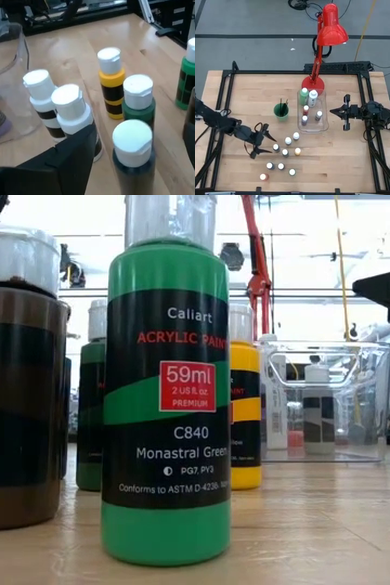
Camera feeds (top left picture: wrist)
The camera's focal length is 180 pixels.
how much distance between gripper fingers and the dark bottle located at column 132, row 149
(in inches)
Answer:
~0.5 inches
